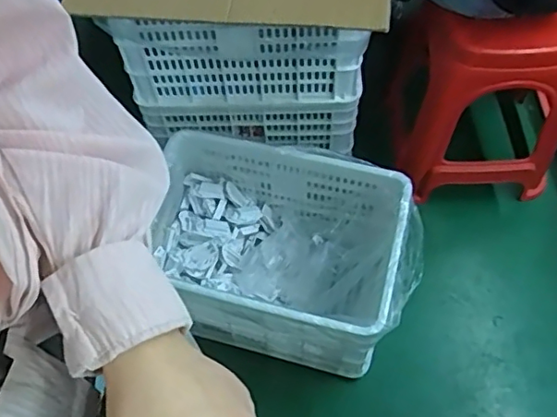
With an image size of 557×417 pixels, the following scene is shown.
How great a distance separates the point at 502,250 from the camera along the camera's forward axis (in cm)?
150.6

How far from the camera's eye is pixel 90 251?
310 mm

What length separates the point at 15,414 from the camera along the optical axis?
1.083 ft

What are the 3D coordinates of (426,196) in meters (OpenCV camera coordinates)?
(0.392, -0.033, 1.543)

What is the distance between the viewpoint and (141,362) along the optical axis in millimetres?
307

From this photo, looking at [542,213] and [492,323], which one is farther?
[542,213]

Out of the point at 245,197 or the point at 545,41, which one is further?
the point at 245,197

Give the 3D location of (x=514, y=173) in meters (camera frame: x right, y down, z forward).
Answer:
(0.607, -0.089, 1.508)

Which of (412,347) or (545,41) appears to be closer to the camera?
(545,41)

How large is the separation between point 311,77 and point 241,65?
157 mm

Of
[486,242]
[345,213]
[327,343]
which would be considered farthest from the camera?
[486,242]

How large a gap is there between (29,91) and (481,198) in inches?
56.60

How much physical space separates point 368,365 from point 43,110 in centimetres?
109.8

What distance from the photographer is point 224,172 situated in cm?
136.9

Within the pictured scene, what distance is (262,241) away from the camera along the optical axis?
55.00 inches

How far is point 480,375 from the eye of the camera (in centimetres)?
135.3

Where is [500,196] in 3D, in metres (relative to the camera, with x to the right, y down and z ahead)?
(0.597, -0.031, 1.574)

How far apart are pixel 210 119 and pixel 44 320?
1.08 m

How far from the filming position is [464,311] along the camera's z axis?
143.5 centimetres

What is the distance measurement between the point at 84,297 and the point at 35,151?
85 mm

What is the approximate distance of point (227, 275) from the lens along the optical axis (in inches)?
53.07

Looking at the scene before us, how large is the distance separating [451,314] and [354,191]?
415 mm

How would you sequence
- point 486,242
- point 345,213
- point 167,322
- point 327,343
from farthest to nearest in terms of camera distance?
point 486,242
point 345,213
point 327,343
point 167,322
